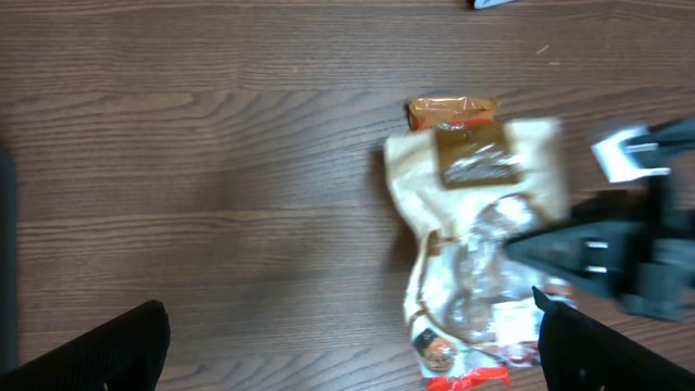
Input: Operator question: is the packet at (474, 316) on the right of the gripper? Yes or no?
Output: Yes.
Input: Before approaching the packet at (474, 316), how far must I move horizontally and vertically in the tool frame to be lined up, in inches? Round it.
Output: 4in right; 6in down.
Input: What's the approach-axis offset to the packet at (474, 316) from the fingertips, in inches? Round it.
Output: 7in.
